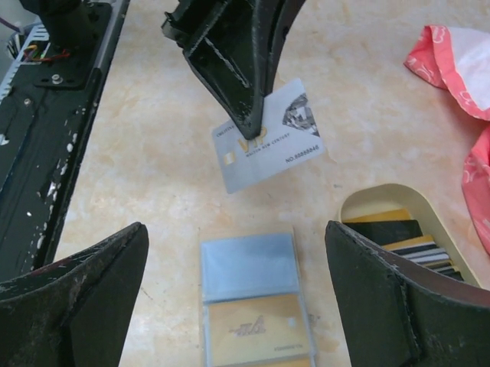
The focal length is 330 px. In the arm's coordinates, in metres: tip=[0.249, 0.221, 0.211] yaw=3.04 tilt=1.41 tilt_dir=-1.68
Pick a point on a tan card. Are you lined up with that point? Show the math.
Tan card: at (257, 325)
Going straight down, the gripper lands at: (229, 310)
Error right in the image ≈ 0.025 m
Error up in the image ≈ -0.013 m
Image right, in the arm's axes = (cos(yaw), sin(yaw)) = (cos(3.04), sin(3.04)) = (-0.995, 0.101)
Image up, in the arm's axes = (-sin(yaw), cos(yaw)) = (-0.101, -0.995)
Move = error right · image right + error up · image up = 0.025 · (-0.995, 0.101) + (-0.013) · (-0.101, -0.995) = (-0.024, 0.015) m
Target = tip + move = (0.249, 0.221) + (-0.024, 0.015) = (0.225, 0.236) m
Length of the move = √((-0.024)² + 0.015²) = 0.028 m
Lined up (within 0.02 m)? 0.028 ≥ 0.02, so no
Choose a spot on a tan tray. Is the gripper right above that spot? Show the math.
Tan tray: at (390, 196)
Going straight down, the gripper lands at: (229, 310)
Error right in the image ≈ 0.173 m
Error up in the image ≈ 0.117 m
Image right, in the arm's axes = (cos(yaw), sin(yaw)) = (cos(3.04), sin(3.04)) = (-0.995, 0.101)
Image up, in the arm's axes = (-sin(yaw), cos(yaw)) = (-0.101, -0.995)
Move = error right · image right + error up · image up = 0.173 · (-0.995, 0.101) + 0.117 · (-0.101, -0.995) = (-0.184, -0.099) m
Target = tip + move = (0.249, 0.221) + (-0.184, -0.099) = (0.065, 0.122) m
Length of the move = √((-0.184)² + (-0.099)²) = 0.209 m
Lined up (within 0.02 m)? 0.209 ≥ 0.02, so no
